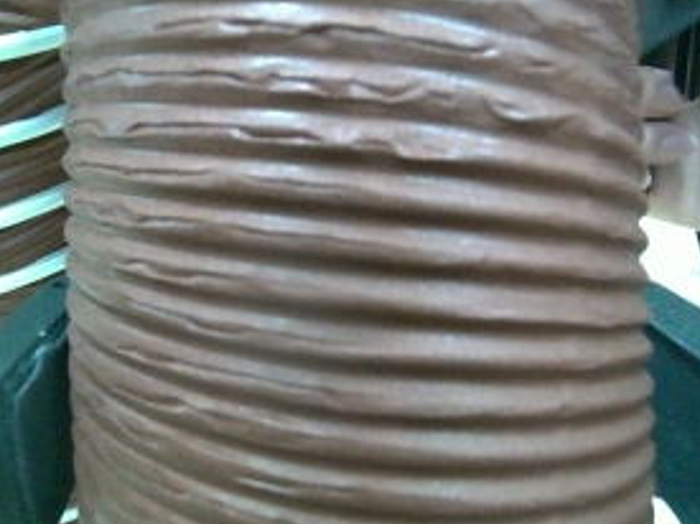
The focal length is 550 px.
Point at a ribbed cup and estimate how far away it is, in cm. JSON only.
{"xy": [350, 268], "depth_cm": 5.2}
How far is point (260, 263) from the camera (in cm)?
5.3
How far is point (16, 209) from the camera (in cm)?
10.9
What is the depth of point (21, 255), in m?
0.115
